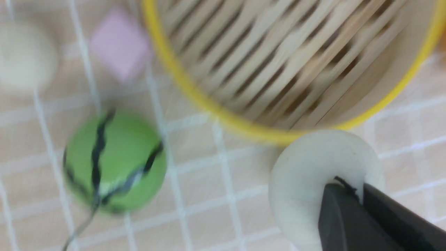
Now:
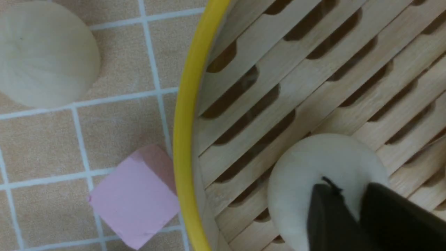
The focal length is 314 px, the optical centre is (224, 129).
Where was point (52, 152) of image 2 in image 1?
[56, 41]
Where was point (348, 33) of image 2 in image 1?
out of view
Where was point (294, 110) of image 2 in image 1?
out of view
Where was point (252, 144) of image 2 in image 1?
[188, 14]
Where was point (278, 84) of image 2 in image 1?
out of view
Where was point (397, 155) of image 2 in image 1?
[273, 16]
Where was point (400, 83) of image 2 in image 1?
out of view
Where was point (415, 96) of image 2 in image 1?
out of view
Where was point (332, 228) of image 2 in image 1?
on the gripper
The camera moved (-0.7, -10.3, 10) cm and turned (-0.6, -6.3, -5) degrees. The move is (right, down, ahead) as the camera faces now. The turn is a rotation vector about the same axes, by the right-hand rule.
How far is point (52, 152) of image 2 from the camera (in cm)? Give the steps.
Match in image 1: (56, 41)
Lens distortion: small
With the camera's turn undone = (56, 41) rotated by (0.6, 6.3, 5) degrees = (106, 30)
Disparity in y = 30 - 152 = -122 px
Pixels from centre = 30 - 129 = -99 px
Depth = (focal length * move down - pixels from centre * move ahead) / disparity = (314 * (-10.3) - (-99) * 10) / (-122) = (-3234.2 - (-990)) / (-122) = -2244.2 / (-122) = 18.4 cm
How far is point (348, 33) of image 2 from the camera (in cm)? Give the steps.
Match in image 1: out of view, so can't triangulate
Depth by eye ≈ 14.7 cm
